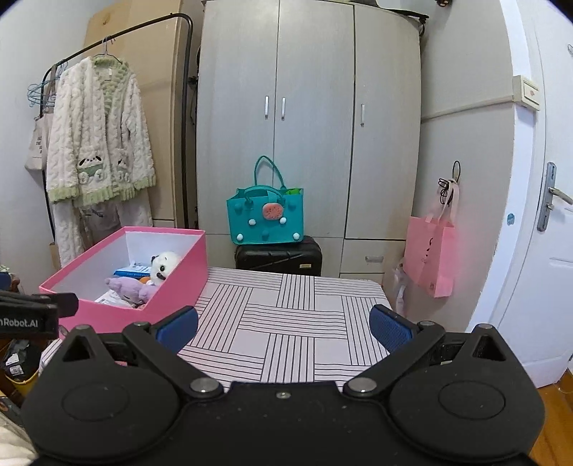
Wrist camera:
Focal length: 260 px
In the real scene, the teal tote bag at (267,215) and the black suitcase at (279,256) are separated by 171 mm, point to point.
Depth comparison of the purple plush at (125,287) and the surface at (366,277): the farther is the surface at (366,277).
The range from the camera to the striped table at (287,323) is 447 mm.
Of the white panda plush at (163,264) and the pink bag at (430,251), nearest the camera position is the white panda plush.
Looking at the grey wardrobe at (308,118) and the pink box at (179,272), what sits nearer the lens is the pink box.
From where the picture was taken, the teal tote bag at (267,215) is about 1022 mm away.
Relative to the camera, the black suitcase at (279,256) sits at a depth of 1061 mm.
